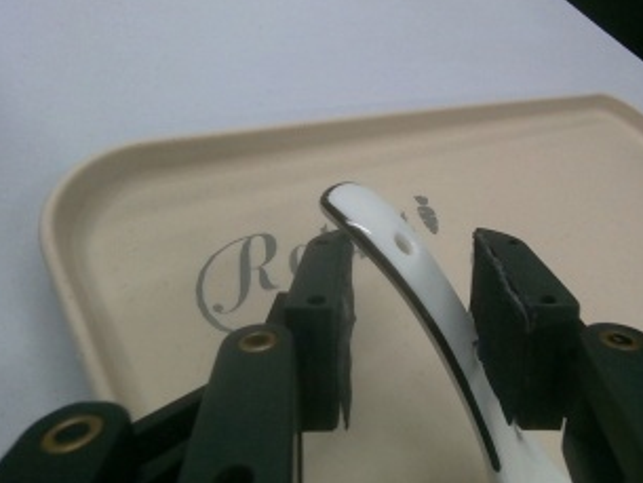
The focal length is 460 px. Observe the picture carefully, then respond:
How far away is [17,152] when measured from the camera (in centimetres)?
14.4

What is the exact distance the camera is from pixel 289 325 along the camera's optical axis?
7.4cm

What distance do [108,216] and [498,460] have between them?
4.64 inches

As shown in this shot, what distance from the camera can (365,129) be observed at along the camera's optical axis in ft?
0.636

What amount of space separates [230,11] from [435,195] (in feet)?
0.464

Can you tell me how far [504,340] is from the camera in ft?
0.251

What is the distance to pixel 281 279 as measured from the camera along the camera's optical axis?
0.462 feet

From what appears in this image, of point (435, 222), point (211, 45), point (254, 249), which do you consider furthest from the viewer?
point (211, 45)

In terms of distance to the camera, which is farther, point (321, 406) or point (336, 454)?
point (336, 454)

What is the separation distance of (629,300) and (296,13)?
0.226 metres

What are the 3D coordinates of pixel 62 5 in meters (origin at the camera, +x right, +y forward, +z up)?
(-0.104, 0.194, 0.095)

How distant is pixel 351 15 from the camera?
0.920ft

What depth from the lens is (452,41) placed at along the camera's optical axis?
1.021 ft

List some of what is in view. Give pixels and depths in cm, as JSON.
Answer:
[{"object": "handle", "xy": [418, 300], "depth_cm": 8.5}]

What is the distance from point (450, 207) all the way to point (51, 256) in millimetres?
141

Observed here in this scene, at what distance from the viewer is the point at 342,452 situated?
115 millimetres

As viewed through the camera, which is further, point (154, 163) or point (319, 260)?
point (154, 163)

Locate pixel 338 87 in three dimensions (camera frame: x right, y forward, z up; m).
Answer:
(0.009, 0.225, 0.076)
